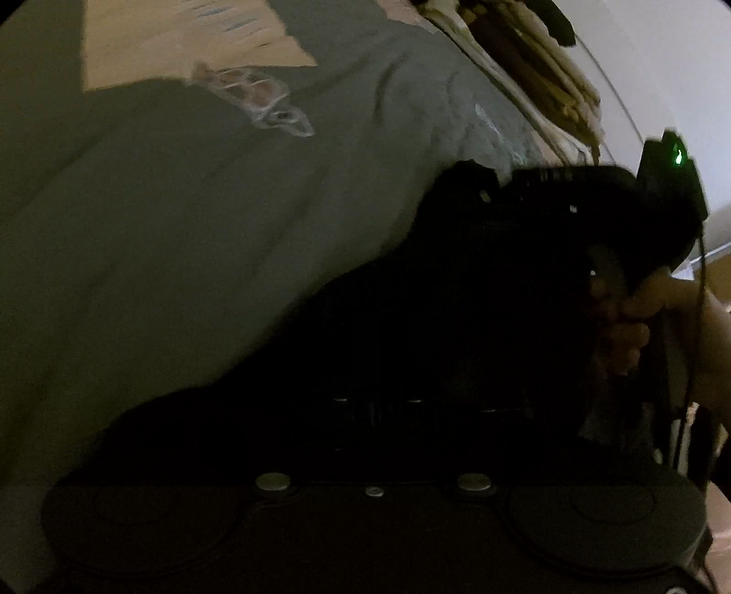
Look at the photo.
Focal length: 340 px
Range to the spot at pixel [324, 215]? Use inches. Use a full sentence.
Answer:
Measured from the camera, the spot at pixel [324, 215] is 6.1 in away.
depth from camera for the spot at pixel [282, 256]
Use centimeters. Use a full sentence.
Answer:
The spot at pixel [282, 256] sits 13.4 cm from the camera.
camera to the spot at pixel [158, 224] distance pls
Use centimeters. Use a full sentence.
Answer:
In camera coordinates, the spot at pixel [158, 224] has a depth of 10.4 cm.
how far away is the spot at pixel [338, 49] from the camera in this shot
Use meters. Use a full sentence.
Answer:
Along the camera's viewing axis, the spot at pixel [338, 49] is 0.236 m out.
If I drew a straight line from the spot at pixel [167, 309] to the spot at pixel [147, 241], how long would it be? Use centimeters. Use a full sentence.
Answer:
In the real scene, the spot at pixel [167, 309] and the spot at pixel [147, 241] are separated by 2.6 cm, point to point.
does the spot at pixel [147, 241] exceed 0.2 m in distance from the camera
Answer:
No.
